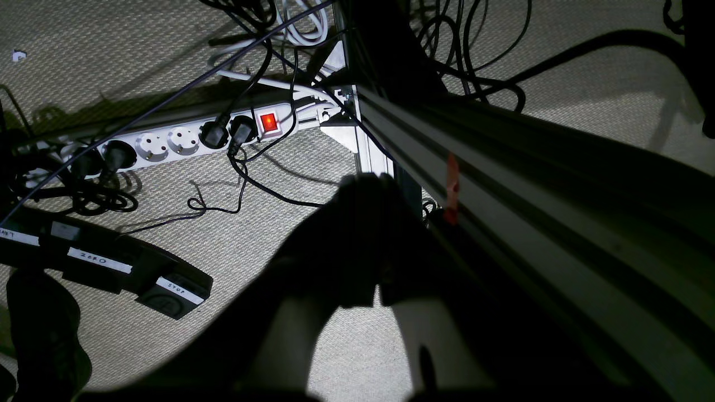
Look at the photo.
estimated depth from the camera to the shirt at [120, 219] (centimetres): No shirt in this image.
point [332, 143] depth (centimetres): 58
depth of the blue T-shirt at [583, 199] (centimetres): Not found.
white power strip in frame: Yes.
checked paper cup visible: No.
